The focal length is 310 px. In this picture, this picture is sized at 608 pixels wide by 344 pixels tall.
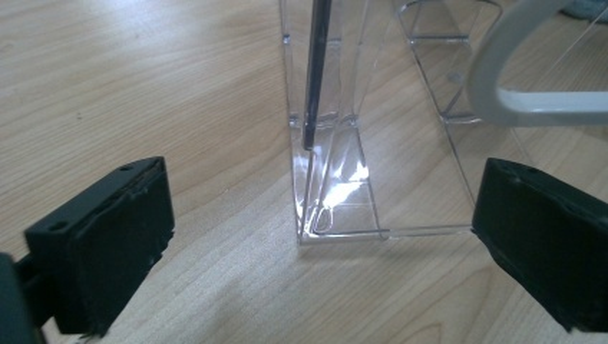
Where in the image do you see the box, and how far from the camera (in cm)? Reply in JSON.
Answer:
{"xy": [344, 179], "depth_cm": 17.2}

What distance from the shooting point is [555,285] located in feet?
0.21

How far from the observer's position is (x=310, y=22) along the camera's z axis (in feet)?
0.81

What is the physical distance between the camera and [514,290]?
14.5 centimetres

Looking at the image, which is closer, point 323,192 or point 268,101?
point 323,192

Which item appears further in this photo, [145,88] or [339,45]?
[339,45]

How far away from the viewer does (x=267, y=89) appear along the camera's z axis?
8.04 inches

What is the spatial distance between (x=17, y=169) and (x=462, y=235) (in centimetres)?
23.5

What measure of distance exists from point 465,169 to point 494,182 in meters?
0.11

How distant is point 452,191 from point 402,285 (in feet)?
0.20

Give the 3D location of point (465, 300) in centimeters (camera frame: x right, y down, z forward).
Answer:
(7.4, 5.9, 14.2)

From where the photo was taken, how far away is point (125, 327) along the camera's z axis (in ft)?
0.42

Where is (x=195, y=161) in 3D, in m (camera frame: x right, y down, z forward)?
(-0.060, -0.006, 0.172)

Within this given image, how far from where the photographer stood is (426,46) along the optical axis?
23.8 cm

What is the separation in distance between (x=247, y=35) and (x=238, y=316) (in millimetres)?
193

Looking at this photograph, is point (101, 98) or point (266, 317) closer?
point (266, 317)

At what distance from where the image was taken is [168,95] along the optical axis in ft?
0.65

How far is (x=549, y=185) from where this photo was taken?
0.07m
